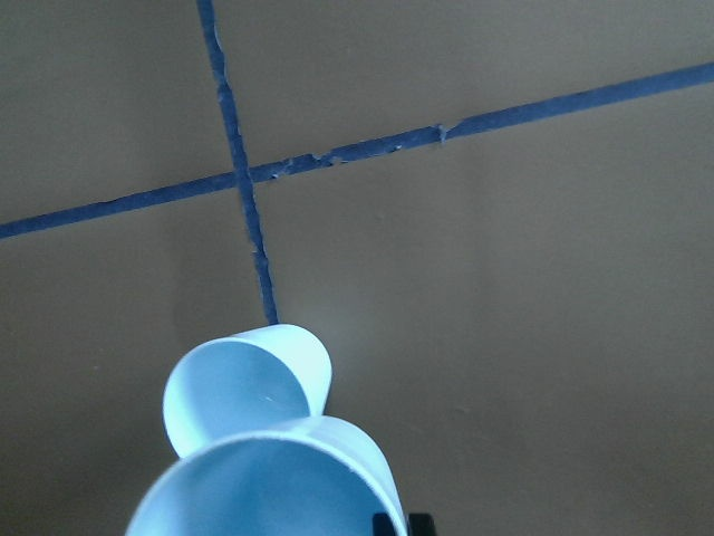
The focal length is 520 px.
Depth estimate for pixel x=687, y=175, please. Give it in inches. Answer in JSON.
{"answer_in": 10.9}
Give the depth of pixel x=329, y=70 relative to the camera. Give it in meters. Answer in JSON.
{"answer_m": 0.305}
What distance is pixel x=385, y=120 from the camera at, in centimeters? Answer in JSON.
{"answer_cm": 30.2}
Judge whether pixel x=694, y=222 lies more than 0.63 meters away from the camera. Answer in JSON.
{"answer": false}
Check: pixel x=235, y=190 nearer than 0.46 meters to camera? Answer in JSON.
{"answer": true}
